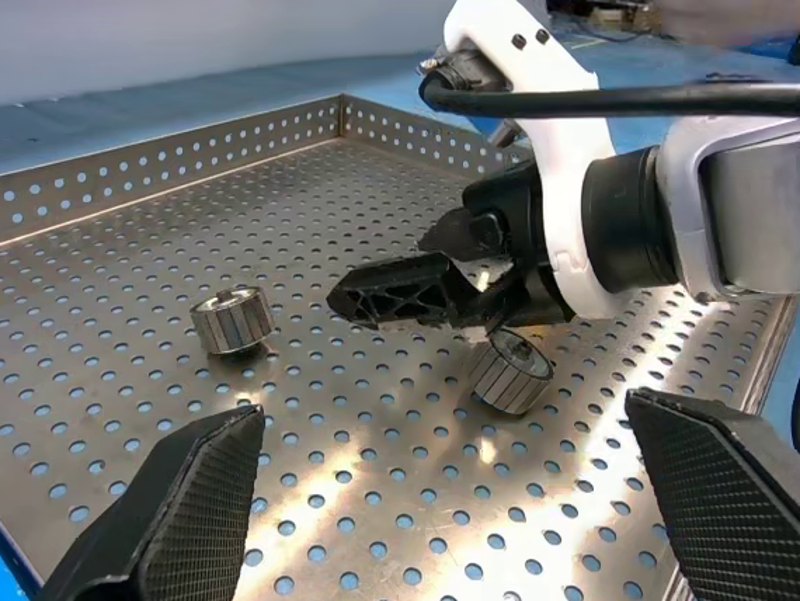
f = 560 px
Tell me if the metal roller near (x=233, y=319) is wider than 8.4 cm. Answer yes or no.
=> no
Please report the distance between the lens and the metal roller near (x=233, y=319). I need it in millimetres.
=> approximately 254 mm
